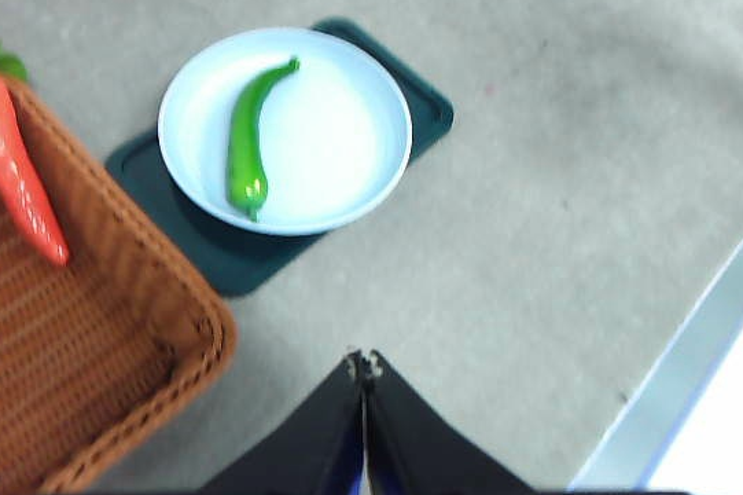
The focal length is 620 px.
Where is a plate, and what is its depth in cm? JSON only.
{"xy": [334, 120], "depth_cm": 54.4}
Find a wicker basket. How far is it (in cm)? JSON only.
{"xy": [50, 367], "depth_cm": 40.8}
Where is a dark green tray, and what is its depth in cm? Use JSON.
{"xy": [236, 259], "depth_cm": 46.9}
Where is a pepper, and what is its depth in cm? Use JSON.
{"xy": [246, 175], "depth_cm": 47.7}
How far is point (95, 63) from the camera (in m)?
0.55
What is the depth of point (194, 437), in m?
0.41
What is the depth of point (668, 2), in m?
0.67
